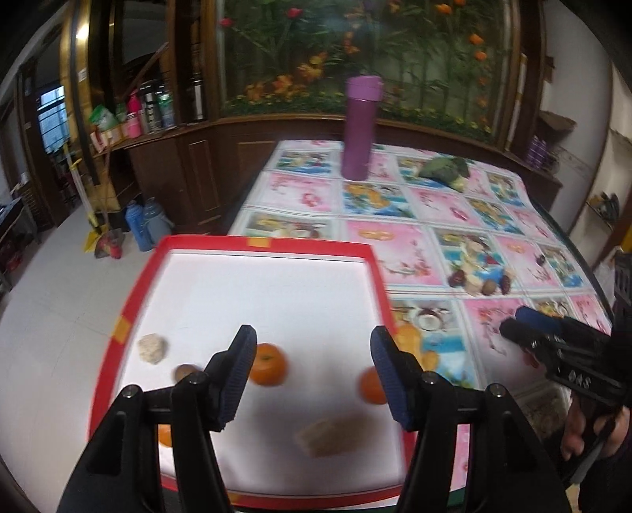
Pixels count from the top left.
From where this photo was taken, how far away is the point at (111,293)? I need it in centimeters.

It's about 116.3 cm away.

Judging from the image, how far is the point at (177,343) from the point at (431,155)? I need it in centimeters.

Estimated: 69.8 cm.

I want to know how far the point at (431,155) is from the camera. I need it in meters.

Looks like 0.566 m.

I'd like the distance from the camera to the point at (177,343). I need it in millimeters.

About 199 mm from the camera.

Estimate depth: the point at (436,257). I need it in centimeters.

Roughly 31.9 cm.

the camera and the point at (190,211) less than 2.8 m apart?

yes

